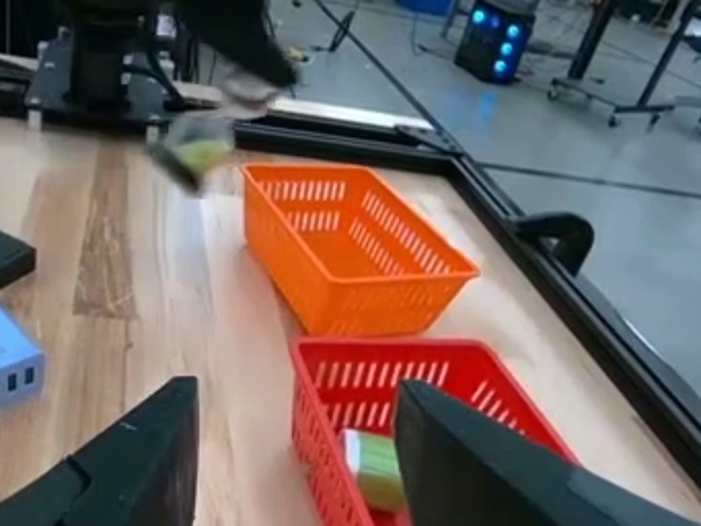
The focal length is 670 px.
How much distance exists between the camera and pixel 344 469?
0.27 metres

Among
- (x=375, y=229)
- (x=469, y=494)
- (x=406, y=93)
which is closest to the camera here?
(x=469, y=494)

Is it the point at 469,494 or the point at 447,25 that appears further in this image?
the point at 447,25

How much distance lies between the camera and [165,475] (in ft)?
0.24

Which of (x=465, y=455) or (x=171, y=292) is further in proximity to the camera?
(x=171, y=292)

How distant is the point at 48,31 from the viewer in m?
0.97

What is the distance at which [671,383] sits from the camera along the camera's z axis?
0.47 m

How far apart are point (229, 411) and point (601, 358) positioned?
281 mm

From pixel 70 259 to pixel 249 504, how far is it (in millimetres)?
217

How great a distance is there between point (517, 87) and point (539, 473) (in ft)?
17.58

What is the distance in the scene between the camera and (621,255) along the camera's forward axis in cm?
312.9

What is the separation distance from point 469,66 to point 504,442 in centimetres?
521.3

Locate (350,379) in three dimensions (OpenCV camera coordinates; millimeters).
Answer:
(-1, 59, 342)

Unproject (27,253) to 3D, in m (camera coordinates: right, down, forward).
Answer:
(-0.200, -0.006, 0.389)

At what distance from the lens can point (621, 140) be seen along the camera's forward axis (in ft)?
15.06

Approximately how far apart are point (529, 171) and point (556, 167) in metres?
0.23

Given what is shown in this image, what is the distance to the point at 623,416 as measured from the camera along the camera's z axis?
1.484 feet

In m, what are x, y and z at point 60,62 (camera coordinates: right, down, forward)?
(-0.293, -0.204, 0.644)

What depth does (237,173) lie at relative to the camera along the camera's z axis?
0.61 m

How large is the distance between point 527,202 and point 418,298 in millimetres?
3046

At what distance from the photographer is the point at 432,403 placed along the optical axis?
9.7 cm

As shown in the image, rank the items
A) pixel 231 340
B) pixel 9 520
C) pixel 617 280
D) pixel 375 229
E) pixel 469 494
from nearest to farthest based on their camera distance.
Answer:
pixel 9 520 < pixel 469 494 < pixel 231 340 < pixel 375 229 < pixel 617 280

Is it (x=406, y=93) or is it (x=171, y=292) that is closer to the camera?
(x=171, y=292)
